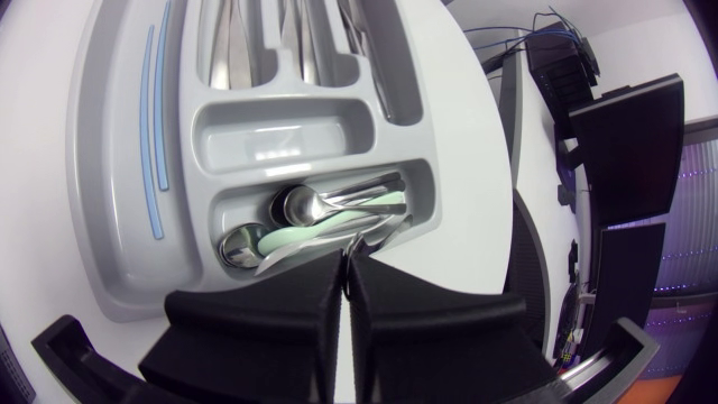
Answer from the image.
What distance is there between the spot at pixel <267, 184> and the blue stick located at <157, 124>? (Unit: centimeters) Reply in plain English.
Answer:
The spot at pixel <267, 184> and the blue stick located at <157, 124> sit about 9.7cm from each other.
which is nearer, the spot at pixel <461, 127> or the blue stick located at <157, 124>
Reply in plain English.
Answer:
Weighing the spot at pixel <461, 127> against the blue stick located at <157, 124> for camera distance, the nearer is the blue stick located at <157, 124>.
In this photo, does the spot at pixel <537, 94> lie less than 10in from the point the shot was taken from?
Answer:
No.
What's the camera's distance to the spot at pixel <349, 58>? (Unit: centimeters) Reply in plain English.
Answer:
Measured from the camera, the spot at pixel <349, 58> is 18.9cm away.
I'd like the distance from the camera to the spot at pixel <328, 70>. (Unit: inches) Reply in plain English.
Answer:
The distance between the lens and the spot at pixel <328, 70> is 8.3in.
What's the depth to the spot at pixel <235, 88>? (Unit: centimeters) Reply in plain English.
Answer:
The spot at pixel <235, 88> lies at roughly 17.4cm from the camera.
